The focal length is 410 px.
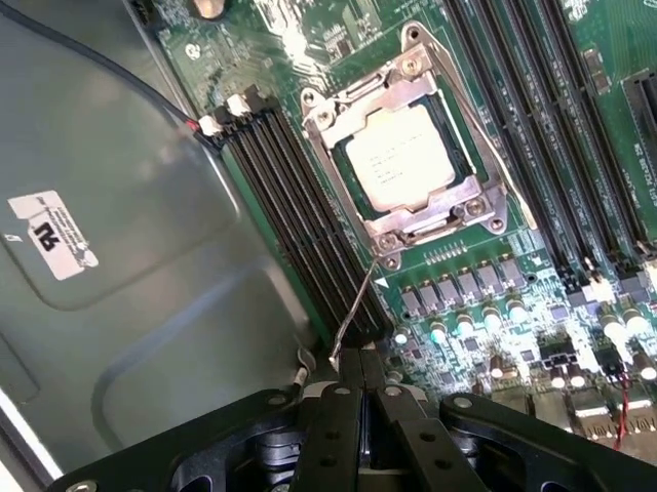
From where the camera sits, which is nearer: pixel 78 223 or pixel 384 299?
pixel 78 223

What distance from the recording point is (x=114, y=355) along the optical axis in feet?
0.465

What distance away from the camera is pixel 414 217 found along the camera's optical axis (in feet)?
0.653

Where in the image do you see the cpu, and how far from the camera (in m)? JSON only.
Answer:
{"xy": [406, 159], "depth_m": 0.190}

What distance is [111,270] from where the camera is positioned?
15.2cm

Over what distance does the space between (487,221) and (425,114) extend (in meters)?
0.059

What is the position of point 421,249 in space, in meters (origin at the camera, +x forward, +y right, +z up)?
(0.211, 0.049, 0.001)

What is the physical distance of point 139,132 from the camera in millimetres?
189

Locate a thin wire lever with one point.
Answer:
(355, 308)

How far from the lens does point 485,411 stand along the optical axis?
0.099 m

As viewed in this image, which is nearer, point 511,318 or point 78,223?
point 78,223

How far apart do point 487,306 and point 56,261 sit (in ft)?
0.627

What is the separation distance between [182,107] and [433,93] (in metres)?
0.134

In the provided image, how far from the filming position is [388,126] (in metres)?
0.188

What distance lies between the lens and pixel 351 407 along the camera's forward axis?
0.099 metres

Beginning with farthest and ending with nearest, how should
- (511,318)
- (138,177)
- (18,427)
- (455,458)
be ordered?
1. (511,318)
2. (138,177)
3. (18,427)
4. (455,458)

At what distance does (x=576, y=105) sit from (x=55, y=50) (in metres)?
0.215

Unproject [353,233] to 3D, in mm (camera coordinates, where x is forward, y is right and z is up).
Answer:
(220, 14, 10)

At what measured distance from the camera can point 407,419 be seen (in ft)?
0.304
